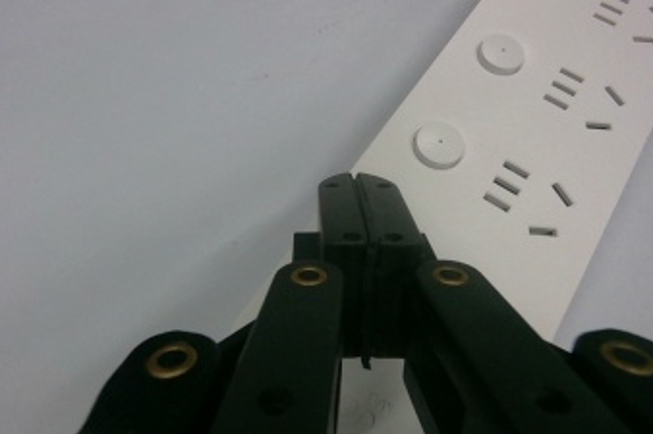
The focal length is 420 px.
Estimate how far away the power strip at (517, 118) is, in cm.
12.6
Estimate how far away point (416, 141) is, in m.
0.124
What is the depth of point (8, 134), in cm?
15.8
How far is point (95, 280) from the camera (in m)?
0.137
